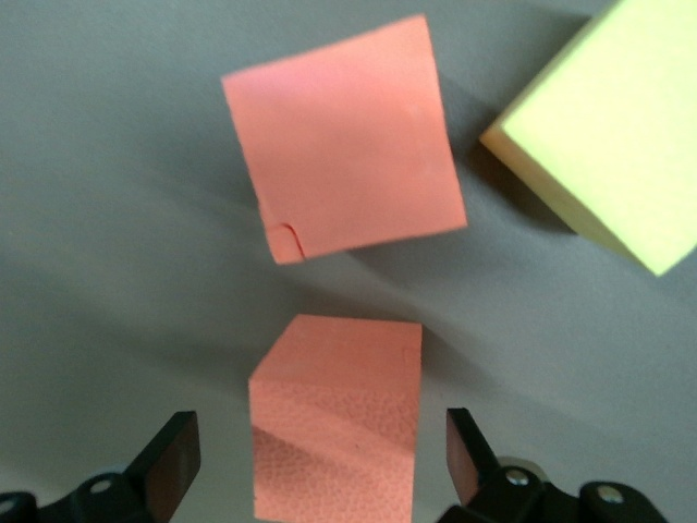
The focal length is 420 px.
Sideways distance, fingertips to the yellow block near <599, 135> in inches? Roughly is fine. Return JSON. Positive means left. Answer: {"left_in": -3}
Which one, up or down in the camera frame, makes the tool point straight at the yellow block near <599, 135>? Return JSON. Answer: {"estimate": "up"}
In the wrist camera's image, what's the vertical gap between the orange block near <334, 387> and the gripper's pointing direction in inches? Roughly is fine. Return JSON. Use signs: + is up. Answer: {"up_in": 1}
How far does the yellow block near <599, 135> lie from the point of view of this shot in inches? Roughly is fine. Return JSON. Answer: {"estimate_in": 4}
